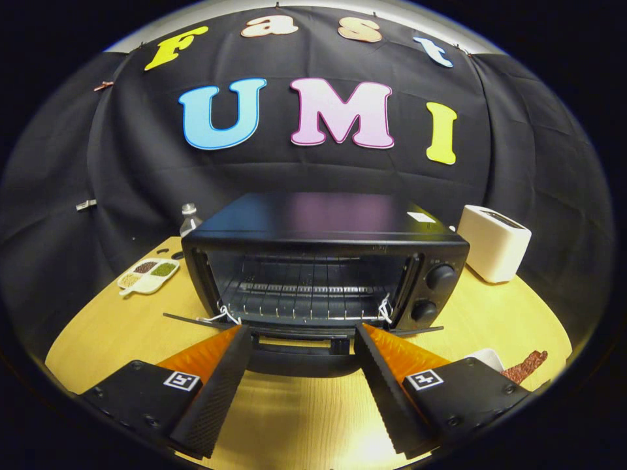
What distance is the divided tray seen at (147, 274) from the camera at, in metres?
0.403 m.
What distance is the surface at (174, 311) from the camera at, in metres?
0.316 m.
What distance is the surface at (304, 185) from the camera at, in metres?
0.694 m.
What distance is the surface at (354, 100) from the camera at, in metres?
0.582 m.
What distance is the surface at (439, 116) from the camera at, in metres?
0.607 m.
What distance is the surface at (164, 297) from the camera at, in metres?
0.347 m.
